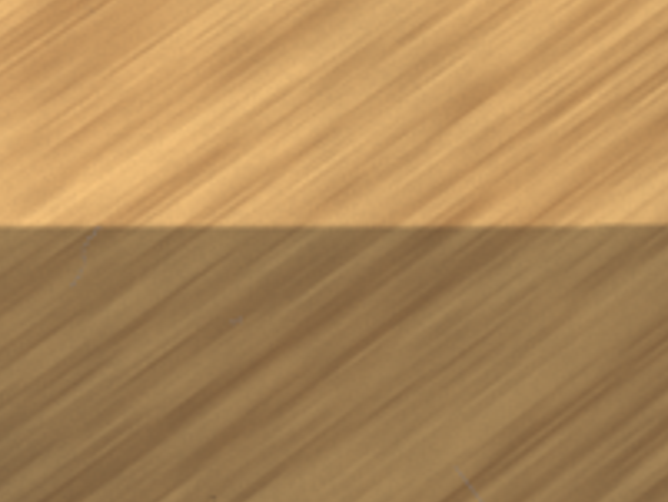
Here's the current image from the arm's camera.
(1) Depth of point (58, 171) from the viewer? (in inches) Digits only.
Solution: 7.9
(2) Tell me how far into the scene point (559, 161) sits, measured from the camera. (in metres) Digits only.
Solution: 0.216
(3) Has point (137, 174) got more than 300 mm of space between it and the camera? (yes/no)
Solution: no
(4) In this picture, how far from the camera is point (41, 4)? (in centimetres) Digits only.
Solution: 20.6
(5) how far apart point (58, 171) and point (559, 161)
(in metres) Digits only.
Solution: 0.079
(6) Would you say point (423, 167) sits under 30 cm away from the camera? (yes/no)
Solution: yes
